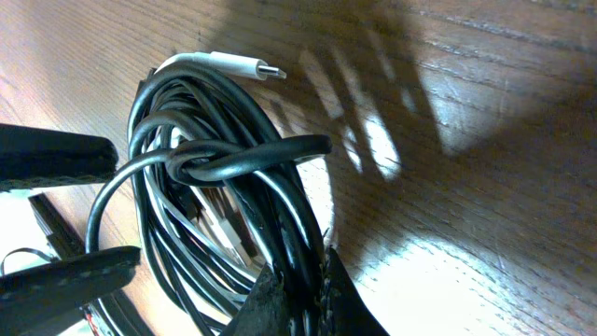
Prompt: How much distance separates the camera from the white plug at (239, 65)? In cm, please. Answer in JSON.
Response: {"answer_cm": 10.6}

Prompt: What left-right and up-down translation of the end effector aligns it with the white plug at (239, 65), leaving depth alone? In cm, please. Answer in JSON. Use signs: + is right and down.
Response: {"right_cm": -2.0, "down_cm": -5.9}

